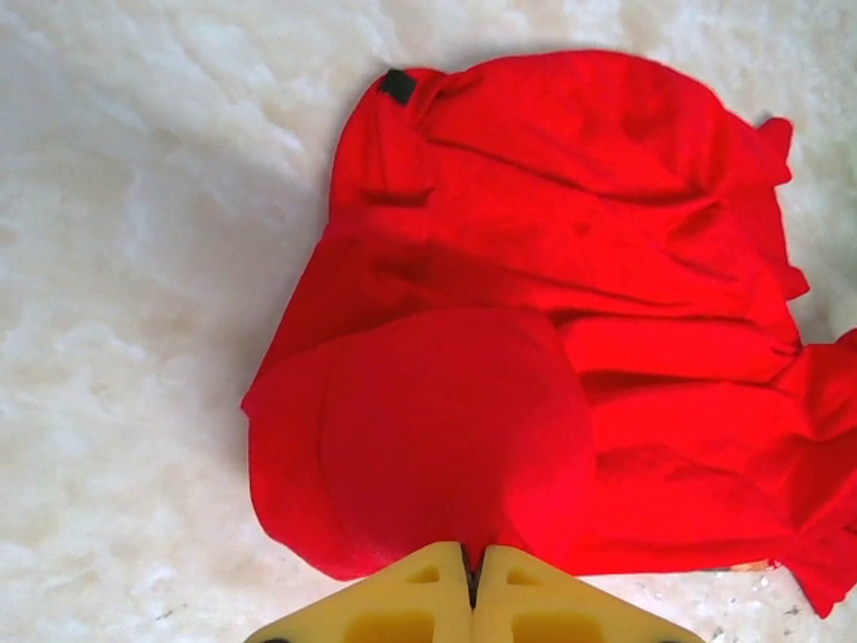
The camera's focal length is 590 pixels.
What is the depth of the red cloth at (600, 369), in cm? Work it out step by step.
Actual span ≈ 31.8 cm
Opposite edges: (586, 573), (624, 56)
Apparent span = sqrt((624 - 586)^2 + (573 - 56)^2) = 518 px
Depth = focal length * actual span / apparent span = 590 * 31.8 / 518 = 36.2 cm
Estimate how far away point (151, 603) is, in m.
0.238
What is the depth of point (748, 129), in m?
0.422
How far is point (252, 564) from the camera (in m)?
0.257
